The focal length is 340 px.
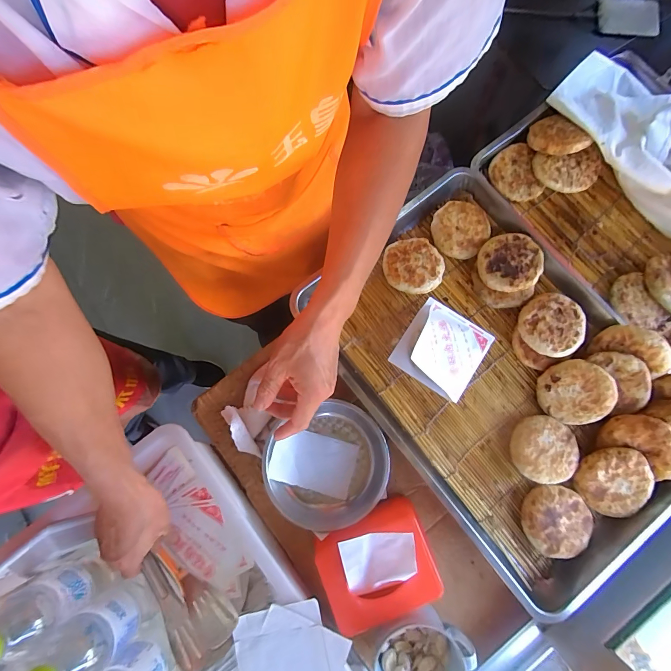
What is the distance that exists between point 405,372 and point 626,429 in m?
0.30

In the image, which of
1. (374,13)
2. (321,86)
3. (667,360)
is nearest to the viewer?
(374,13)

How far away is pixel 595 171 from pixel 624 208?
0.279 ft

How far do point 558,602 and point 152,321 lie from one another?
51.63 inches

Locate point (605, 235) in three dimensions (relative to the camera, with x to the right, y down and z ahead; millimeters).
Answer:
(431, -160, 550)

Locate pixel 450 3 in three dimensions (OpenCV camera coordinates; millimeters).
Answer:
(78, -225, 233)

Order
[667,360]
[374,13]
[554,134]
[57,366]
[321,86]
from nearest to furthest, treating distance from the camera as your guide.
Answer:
[374,13] → [321,86] → [57,366] → [667,360] → [554,134]

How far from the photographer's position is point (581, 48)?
56.7 cm

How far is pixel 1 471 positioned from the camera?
1.633 feet

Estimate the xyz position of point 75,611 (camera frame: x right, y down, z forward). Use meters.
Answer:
(-0.281, 0.298, 0.370)

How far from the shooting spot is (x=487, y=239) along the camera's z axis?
1.795ft

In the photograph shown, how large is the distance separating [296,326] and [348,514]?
0.914ft

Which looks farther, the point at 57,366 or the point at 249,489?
the point at 249,489

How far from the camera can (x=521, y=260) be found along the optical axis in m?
0.52

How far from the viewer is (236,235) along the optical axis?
0.49 m

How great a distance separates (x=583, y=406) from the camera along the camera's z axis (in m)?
0.48

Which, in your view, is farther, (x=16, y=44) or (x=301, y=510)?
(x=301, y=510)

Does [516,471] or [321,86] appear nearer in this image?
[321,86]

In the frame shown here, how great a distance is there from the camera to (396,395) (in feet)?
1.75

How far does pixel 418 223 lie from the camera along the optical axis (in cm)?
58.2

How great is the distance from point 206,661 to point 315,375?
353 millimetres

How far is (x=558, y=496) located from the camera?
0.47 m

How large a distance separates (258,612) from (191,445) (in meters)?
0.20
